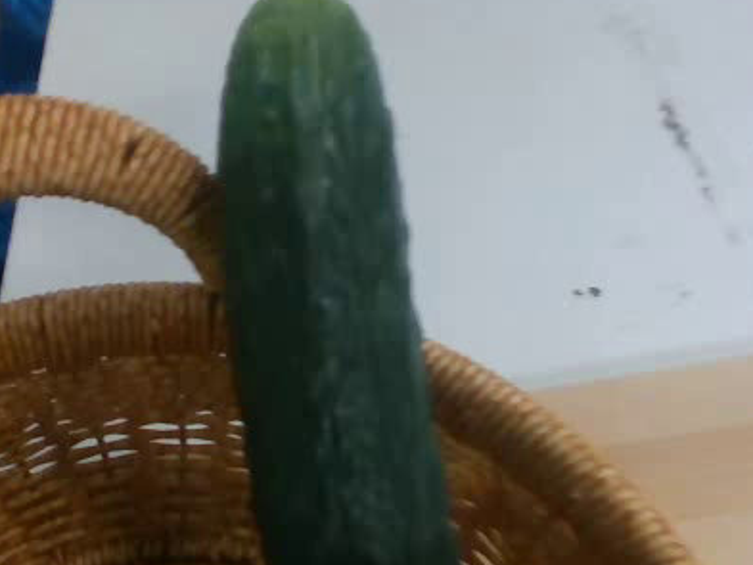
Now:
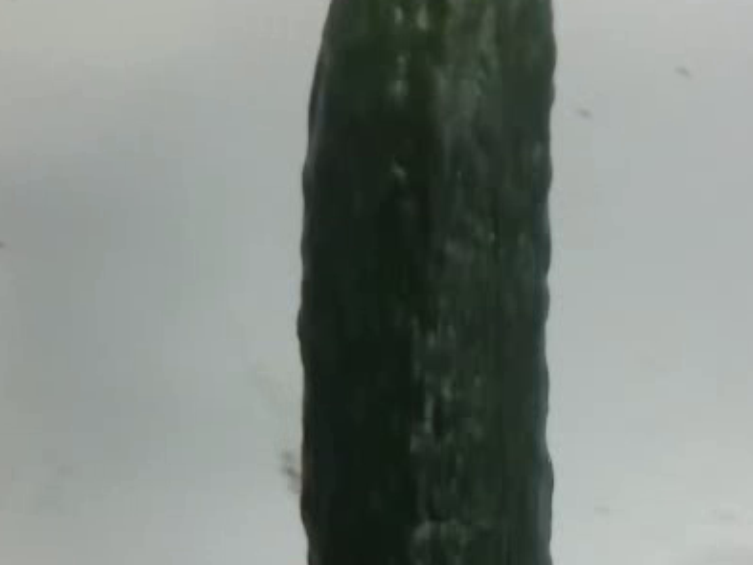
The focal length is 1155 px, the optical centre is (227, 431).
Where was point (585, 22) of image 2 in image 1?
out of view
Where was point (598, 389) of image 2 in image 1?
out of view
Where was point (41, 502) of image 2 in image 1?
hidden
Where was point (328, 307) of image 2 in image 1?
moved
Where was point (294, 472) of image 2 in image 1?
[676, 123]
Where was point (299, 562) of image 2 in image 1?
[693, 217]
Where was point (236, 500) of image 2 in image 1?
[609, 157]
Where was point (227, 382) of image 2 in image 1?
[585, 34]
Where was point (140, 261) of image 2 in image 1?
out of view
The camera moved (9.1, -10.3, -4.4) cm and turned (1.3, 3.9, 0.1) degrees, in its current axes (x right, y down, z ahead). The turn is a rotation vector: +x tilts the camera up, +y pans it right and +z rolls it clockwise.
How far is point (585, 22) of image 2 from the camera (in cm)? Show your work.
Match in image 1: out of view, so can't triangulate
Estimated depth ~ 47.9 cm
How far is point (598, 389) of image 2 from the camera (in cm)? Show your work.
Match in image 1: out of view, so can't triangulate
Estimated depth ~ 41.7 cm
